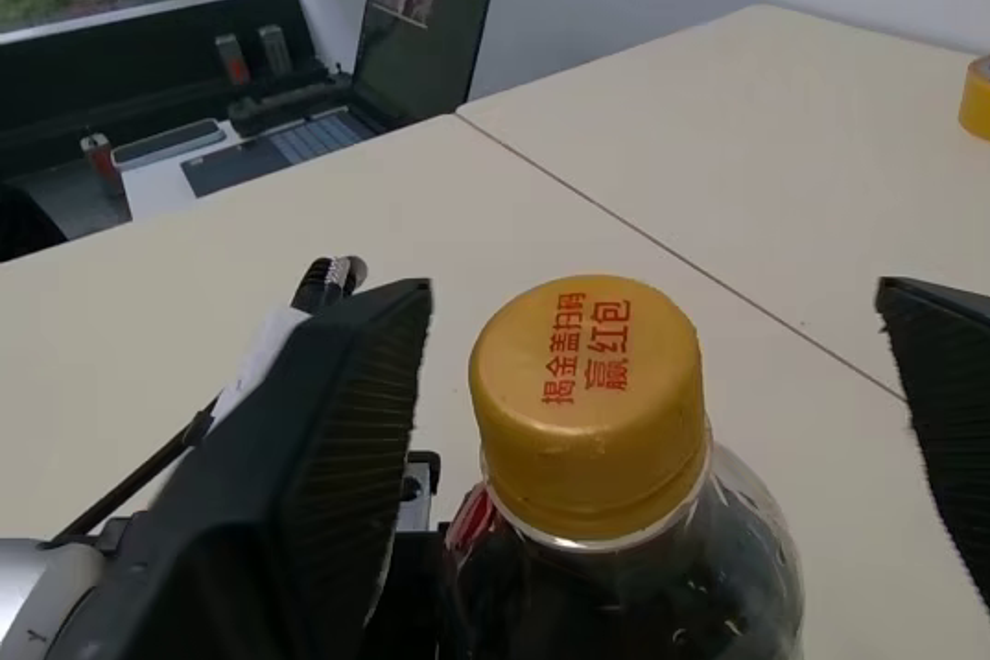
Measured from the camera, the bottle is 8.5 centimetres away.
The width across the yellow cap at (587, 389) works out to 2.7 centimetres.
